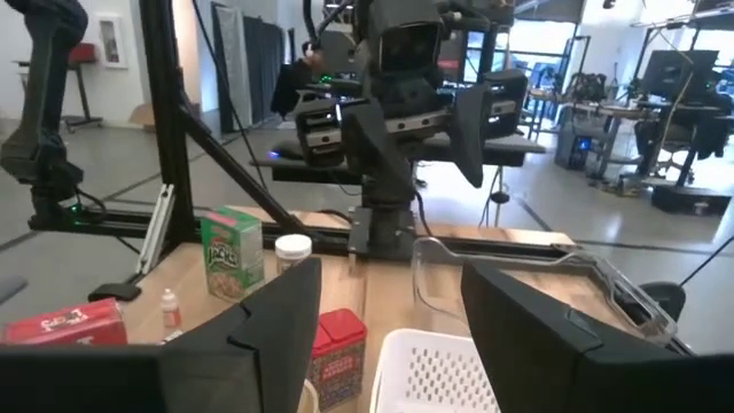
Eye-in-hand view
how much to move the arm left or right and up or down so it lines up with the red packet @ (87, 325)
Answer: left 22.5 centimetres, then down 13.0 centimetres
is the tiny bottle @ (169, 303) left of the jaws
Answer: yes
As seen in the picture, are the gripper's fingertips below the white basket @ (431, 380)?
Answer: no
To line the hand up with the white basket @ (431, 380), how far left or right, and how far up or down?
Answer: right 5.6 centimetres, then down 23.3 centimetres
